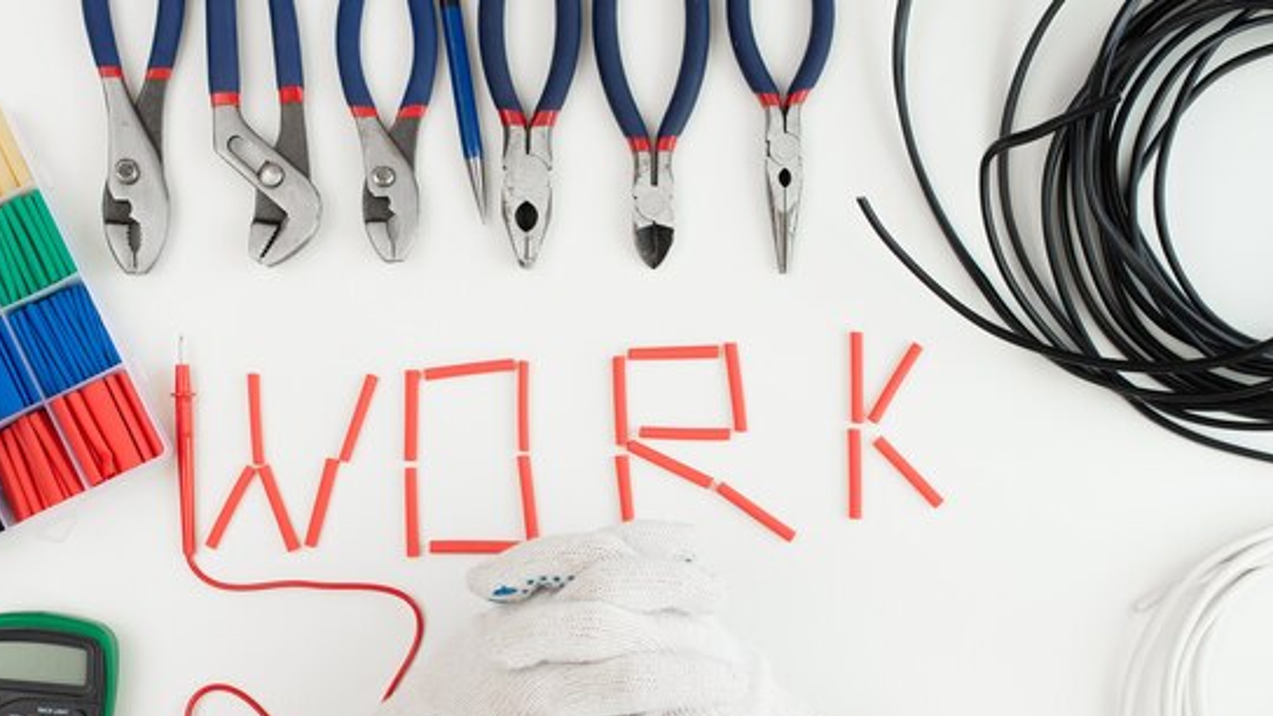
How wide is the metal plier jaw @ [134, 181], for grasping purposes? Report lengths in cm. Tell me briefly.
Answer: The physical width of the metal plier jaw @ [134, 181] comes out to 2.7 centimeters.
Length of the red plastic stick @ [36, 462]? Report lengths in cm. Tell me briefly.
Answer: The length of the red plastic stick @ [36, 462] is about 4.2 centimeters.
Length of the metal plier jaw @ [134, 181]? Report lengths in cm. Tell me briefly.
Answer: The longest measurement of the metal plier jaw @ [134, 181] is around 9.0 centimeters.
